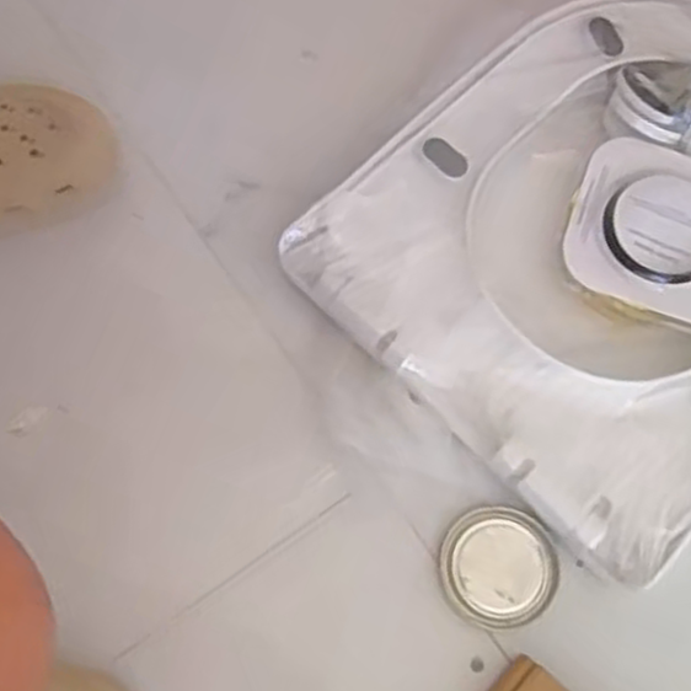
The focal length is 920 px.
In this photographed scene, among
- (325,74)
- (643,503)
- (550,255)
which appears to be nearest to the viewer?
(643,503)

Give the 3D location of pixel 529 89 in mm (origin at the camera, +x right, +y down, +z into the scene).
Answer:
(138, -193, 685)

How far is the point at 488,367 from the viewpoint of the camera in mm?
620

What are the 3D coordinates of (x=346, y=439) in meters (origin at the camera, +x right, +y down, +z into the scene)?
(0.000, 0.062, 0.608)

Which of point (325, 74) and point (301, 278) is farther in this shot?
point (325, 74)

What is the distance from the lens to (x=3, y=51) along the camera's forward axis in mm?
721

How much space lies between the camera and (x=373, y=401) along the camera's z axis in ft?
2.019

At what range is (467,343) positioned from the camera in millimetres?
624

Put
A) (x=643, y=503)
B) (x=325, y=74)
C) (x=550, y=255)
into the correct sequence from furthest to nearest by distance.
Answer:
(x=325, y=74) → (x=550, y=255) → (x=643, y=503)

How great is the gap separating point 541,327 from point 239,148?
0.273 meters

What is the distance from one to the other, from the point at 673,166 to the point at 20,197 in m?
0.471

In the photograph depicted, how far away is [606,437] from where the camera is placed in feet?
1.984

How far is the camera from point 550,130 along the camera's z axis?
2.243 ft

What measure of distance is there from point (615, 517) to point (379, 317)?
7.94 inches

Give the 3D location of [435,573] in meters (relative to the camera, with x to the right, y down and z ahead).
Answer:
(0.059, 0.150, 0.610)

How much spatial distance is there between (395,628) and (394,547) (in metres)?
0.051

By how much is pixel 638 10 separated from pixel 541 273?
0.230m

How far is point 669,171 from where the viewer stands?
671 millimetres

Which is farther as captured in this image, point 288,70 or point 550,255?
point 288,70

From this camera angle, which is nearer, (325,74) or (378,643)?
(378,643)

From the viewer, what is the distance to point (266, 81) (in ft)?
2.396

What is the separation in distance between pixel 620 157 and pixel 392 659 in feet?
1.283

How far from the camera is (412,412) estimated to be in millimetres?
631
